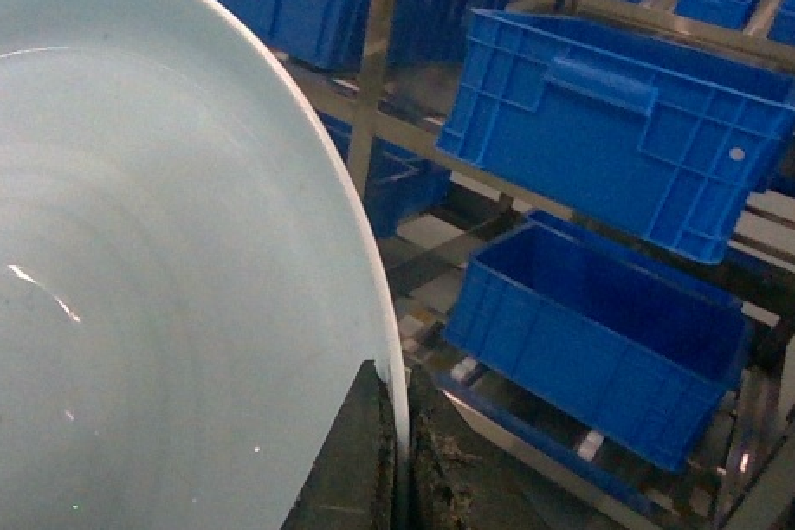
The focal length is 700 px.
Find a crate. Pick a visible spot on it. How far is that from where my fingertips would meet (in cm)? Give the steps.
Where the fingertips would meet: at (385, 384), depth ≈ 10.1 cm
Crate: at (652, 134), depth ≈ 67.3 cm
Ahead = object depth − fingertip depth = 67.3 − 10.1 = 57.2 cm
Right of the fingertips ≈ 31.1 cm
Down from the fingertips ≈ -11.4 cm
Distance = √(ahead² + right² + down²) = √(57.2² + 31.1² + (-11.4)²) = 66.1 cm
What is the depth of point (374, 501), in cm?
7.2
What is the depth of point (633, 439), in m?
1.07
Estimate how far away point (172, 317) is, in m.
0.12
